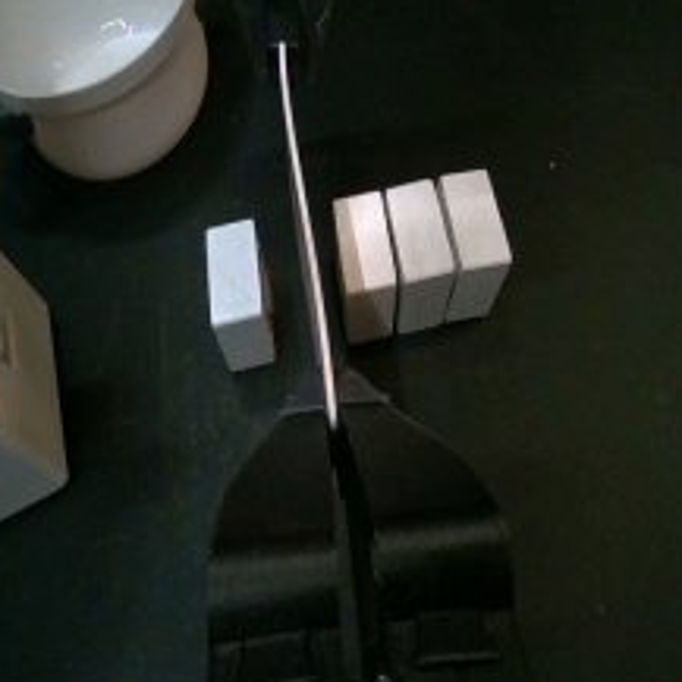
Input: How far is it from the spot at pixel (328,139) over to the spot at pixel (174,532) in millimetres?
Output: About 155 millimetres.
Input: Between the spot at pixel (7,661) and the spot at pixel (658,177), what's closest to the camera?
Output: The spot at pixel (7,661).
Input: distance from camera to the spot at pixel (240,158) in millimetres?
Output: About 248 millimetres.
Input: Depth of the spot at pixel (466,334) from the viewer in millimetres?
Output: About 207 millimetres.
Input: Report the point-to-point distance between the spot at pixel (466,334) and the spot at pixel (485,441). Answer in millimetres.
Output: About 35 millimetres.
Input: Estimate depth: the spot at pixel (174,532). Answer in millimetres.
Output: About 192 millimetres.
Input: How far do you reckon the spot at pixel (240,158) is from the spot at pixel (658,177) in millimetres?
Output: About 201 millimetres.
